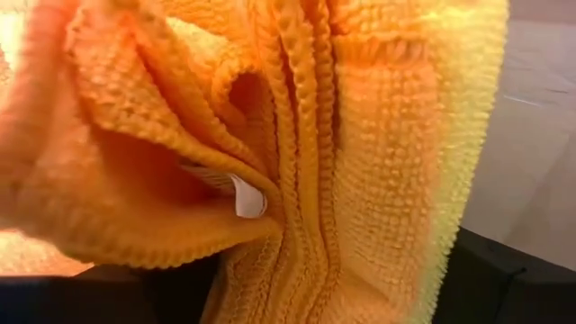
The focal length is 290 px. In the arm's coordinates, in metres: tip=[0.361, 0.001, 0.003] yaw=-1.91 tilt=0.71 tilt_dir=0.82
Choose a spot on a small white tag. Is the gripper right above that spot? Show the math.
Small white tag: pixel (245, 198)
Where the gripper would land: (316, 213)
Error right in the picture ≈ 0.005 m (measured in the arm's xy plane; from this camera angle, the point appears left of the landing spot)
Error up in the picture ≈ 0.013 m
Picture right, in the arm's axes = (cos(yaw), sin(yaw)) = (cos(-1.91), sin(-1.91)) = (-0.333, -0.943)
Picture up, in the arm's axes = (-sin(yaw), cos(yaw)) = (0.943, -0.333)
Move = error right · picture right + error up · picture up = 0.005 · (-0.333, -0.943) + 0.013 · (0.943, -0.333) = (0.011, -0.009) m
Target = tip + move = (0.361, 0.001) + (0.011, -0.009) = (0.372, -0.008) m
Distance to move = √(0.011² + (-0.009)²) = 0.014 m
Lined up (within 0.02 m)? 0.014 < 0.02, so yes
